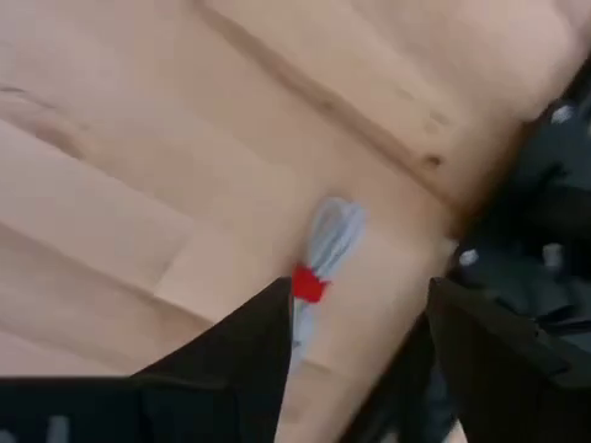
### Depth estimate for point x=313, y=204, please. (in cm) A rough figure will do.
23 cm from the camera.

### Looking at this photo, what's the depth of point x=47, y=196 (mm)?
Roughly 192 mm.

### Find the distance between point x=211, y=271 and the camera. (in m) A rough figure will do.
Looks like 0.22 m.

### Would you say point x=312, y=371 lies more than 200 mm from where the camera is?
yes

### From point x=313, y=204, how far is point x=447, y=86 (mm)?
Looks like 110 mm.

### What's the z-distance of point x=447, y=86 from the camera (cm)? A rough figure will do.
24 cm.

